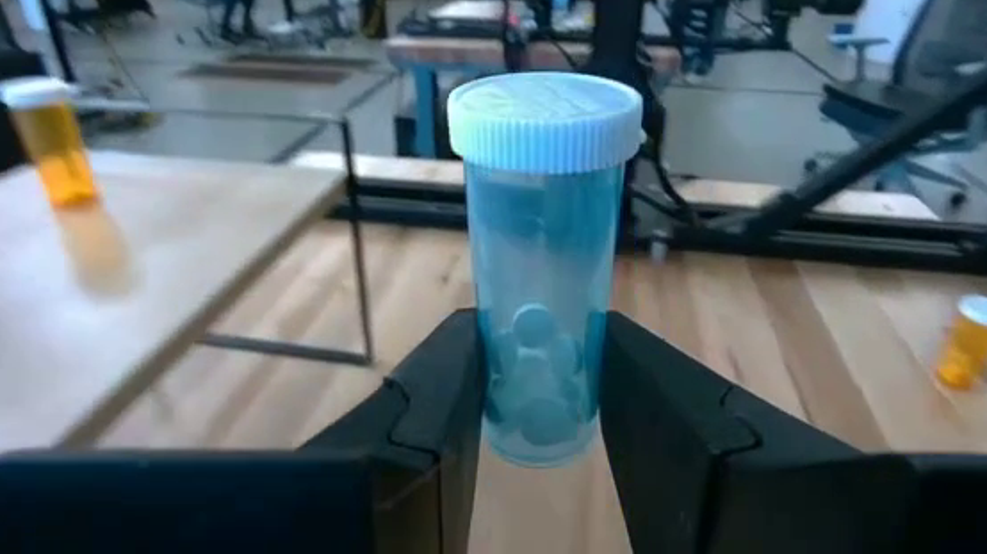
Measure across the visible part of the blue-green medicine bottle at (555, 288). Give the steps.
Real size ≈ 6.6 cm
Endpoints: (542, 71), (566, 462)
Apparent size = √((566 − 542)² + (462 − 71)²) = 392 px
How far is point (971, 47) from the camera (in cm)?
227.3
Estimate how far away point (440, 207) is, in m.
0.598
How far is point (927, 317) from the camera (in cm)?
45.6
